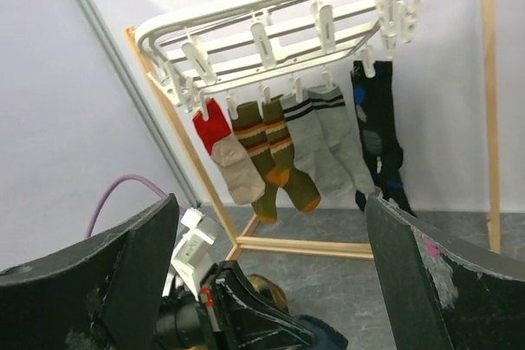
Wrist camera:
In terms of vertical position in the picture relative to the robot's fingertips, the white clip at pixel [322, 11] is further up.
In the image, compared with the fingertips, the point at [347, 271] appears lower.
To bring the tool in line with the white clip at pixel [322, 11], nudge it right.
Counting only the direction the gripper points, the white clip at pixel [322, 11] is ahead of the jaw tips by 248 millimeters.
